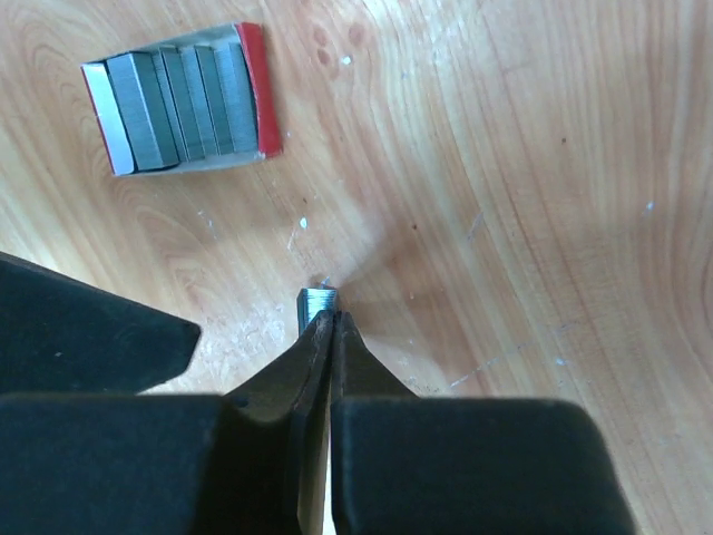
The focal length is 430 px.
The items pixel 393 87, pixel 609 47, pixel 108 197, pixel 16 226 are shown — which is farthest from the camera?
pixel 16 226

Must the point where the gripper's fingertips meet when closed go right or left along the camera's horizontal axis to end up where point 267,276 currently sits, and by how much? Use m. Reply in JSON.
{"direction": "left", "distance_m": 0.025}

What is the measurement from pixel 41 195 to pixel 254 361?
0.409 ft

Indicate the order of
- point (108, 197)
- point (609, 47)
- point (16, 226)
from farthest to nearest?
point (16, 226) > point (108, 197) > point (609, 47)

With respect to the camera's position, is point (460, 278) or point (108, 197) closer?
point (460, 278)

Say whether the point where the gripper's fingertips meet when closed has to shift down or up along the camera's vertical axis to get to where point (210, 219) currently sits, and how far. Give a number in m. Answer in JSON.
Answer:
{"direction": "up", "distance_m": 0.036}

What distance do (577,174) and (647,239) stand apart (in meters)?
0.023

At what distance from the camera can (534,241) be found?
11.7 centimetres

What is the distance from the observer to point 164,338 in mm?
106

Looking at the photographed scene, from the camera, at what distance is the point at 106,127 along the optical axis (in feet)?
0.494

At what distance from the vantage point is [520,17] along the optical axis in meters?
0.100

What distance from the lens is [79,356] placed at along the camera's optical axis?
10.2cm

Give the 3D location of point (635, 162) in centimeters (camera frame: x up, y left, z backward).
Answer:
(2.4, -6.6, -10.1)

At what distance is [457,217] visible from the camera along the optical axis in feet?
0.403

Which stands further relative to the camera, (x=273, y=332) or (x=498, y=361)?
(x=273, y=332)

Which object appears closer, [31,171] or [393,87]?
[393,87]

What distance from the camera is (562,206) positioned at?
0.111m

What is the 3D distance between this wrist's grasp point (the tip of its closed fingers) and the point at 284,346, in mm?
30

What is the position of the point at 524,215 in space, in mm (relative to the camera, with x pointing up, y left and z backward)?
(13, -46, -115)

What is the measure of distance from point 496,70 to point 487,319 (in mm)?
69

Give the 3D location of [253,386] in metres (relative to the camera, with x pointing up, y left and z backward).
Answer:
(-0.024, 0.020, -0.085)

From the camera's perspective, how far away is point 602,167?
104 mm

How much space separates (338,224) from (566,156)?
2.66 inches

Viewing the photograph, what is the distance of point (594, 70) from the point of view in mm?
98

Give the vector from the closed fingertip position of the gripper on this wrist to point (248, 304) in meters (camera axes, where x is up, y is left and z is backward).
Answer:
(0.004, 0.034, -0.019)

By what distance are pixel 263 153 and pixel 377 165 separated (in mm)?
34
